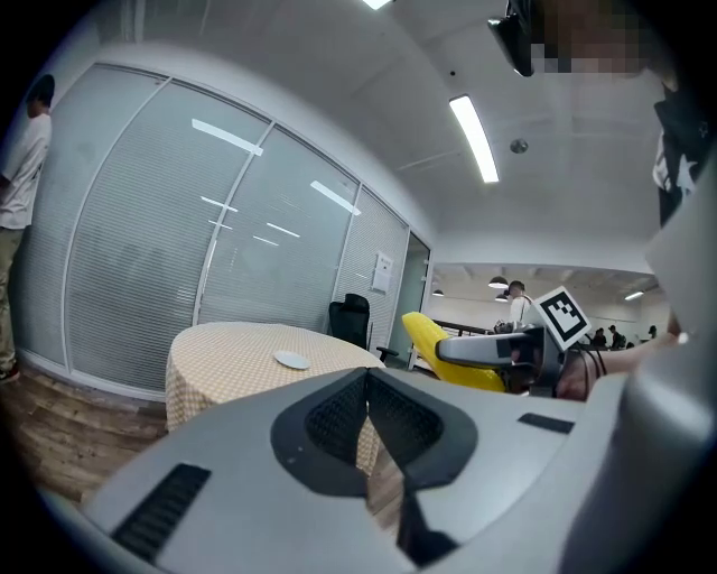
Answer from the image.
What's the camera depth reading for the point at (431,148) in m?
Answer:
1.997
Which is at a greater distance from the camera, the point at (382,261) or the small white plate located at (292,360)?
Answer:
point at (382,261)
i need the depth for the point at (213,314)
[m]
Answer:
0.927
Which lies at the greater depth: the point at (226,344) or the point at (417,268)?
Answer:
point at (417,268)
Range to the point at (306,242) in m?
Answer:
1.382
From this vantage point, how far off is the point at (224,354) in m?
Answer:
0.489
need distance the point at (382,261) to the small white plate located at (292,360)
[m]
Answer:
1.671
